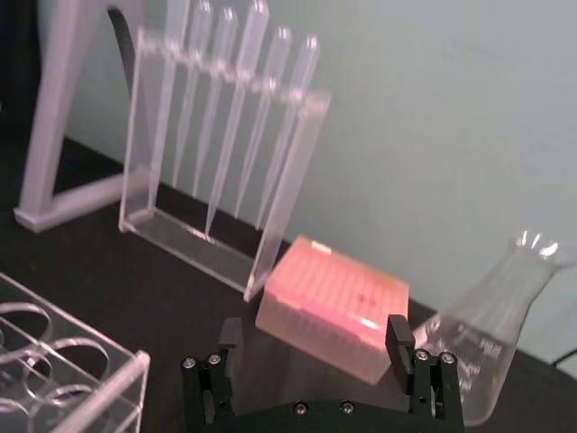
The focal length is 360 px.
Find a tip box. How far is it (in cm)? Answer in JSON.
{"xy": [334, 299], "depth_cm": 28.5}
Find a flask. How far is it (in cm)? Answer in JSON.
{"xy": [491, 343], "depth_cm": 25.4}
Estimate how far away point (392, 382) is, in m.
0.29
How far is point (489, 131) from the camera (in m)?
0.57
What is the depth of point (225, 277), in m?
0.35
